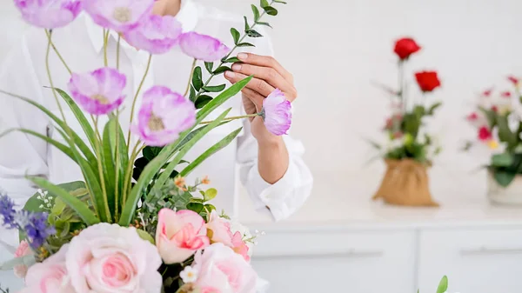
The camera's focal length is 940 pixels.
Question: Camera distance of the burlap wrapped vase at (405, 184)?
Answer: About 230 cm.

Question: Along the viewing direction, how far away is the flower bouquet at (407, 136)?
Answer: About 230 cm.

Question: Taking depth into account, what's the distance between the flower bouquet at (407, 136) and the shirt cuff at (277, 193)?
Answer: About 69 cm.

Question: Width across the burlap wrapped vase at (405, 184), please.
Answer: About 15 cm.

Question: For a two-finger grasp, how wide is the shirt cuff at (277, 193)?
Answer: About 11 cm.

